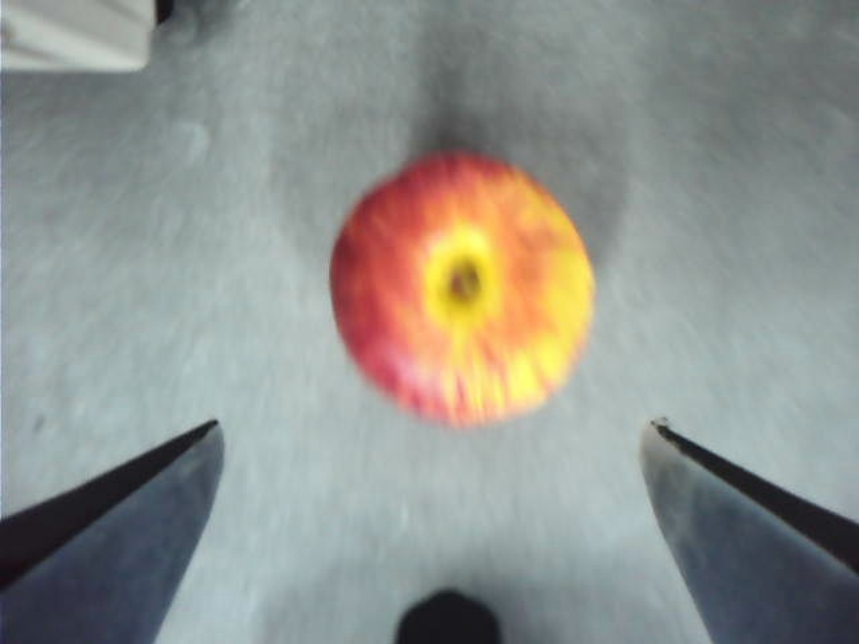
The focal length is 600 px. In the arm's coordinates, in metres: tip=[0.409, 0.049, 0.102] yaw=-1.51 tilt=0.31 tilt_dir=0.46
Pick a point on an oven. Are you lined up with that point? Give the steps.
Oven: at (74, 32)
Spot straight below the gripper: (451, 409)
Gap right in the image ≈ -0.104 m
Gap up in the image ≈ 0.100 m
Image right, in the arm's axes = (cos(yaw), sin(yaw)) = (cos(-1.51), sin(-1.51)) = (0.061, -0.998)
Image up, in the arm's axes = (-sin(yaw), cos(yaw)) = (0.998, 0.061)
Move = gap right * image right + gap up * image up = -0.104 * (0.061, -0.998) + 0.100 * (0.998, 0.061) = (0.093, 0.110) m
Target = tip + move = (0.409, 0.049) + (0.093, 0.110) = (0.502, 0.159) m
Length of the move = sqrt(0.093^2 + 0.110^2) = 0.144 m
Lined up (within 0.02 m)? 0.144 >= 0.02, so no
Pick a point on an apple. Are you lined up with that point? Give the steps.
Apple: at (463, 285)
Spot straight below the gripper: (451, 409)
Gap right in the image ≈ 0.003 m
Gap up in the image ≈ 0.033 m
Image right, in the arm's axes = (cos(yaw), sin(yaw)) = (cos(-1.51), sin(-1.51)) = (0.061, -0.998)
Image up, in the arm's axes = (-sin(yaw), cos(yaw)) = (0.998, 0.061)
Move = gap right * image right + gap up * image up = 0.003 * (0.061, -0.998) + 0.033 * (0.998, 0.061) = (0.033, -0.001) m
Target = tip + move = (0.409, 0.049) + (0.033, -0.001) = (0.442, 0.048) m
Length of the move = sqrt(0.033^2 + (-0.001)^2) = 0.033 m
Lined up (within 0.02 m)? 0.033 >= 0.02, so no
